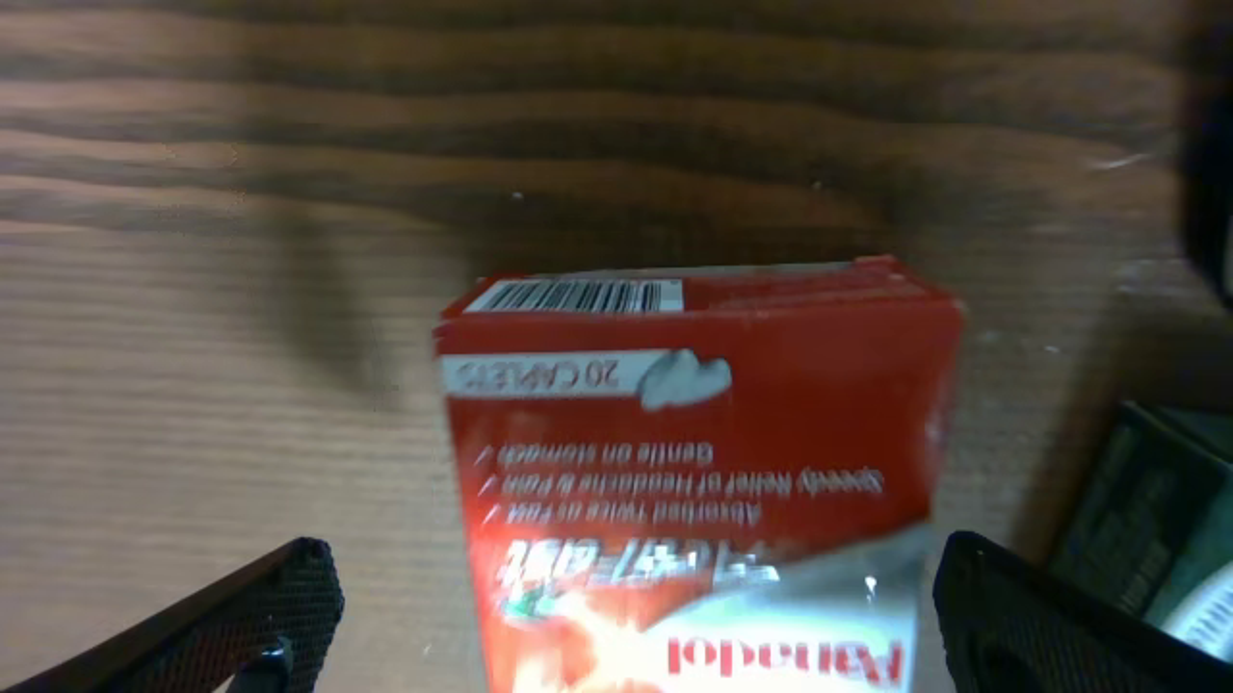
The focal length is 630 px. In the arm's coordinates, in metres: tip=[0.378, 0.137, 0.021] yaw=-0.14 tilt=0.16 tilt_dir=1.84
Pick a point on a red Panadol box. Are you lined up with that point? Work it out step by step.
Red Panadol box: at (700, 407)
Where the gripper would land: (615, 568)
Error right in the image ≈ 0.012 m
Error up in the image ≈ 0.027 m
Image right, in the arm's axes = (cos(yaw), sin(yaw)) = (cos(-0.14), sin(-0.14)) = (0.990, -0.140)
Image up, in the arm's axes = (-sin(yaw), cos(yaw)) = (0.140, 0.990)
Move = error right * image right + error up * image up = 0.012 * (0.990, -0.140) + 0.027 * (0.140, 0.990) = (0.016, 0.025) m
Goal = tip + move = (0.378, 0.137) + (0.016, 0.025) = (0.394, 0.162) m
Distance to move = sqrt(0.016^2 + 0.025^2) = 0.030 m
Lined up (within 0.02 m)? 0.030 >= 0.02, so no
